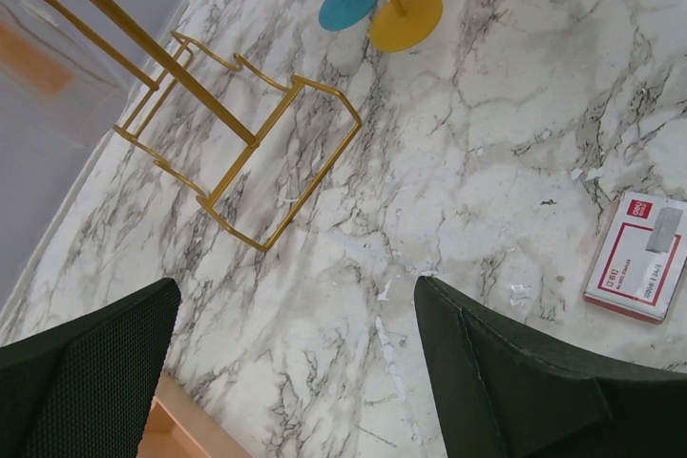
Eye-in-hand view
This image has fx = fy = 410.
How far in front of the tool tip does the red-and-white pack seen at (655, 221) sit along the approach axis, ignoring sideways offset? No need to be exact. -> 7 cm
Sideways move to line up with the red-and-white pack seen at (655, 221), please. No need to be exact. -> right: 20 cm
